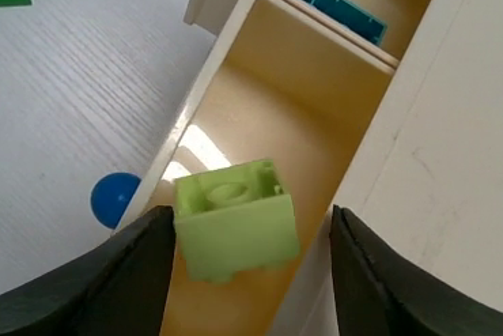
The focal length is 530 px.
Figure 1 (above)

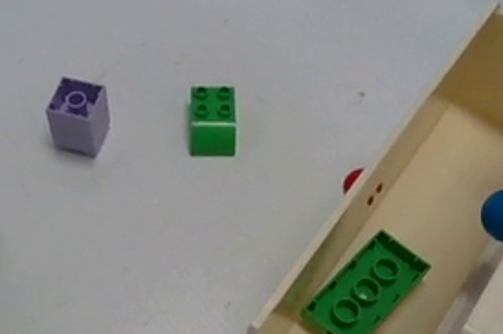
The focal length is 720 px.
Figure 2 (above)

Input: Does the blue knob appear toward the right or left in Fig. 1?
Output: left
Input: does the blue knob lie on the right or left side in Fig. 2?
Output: right
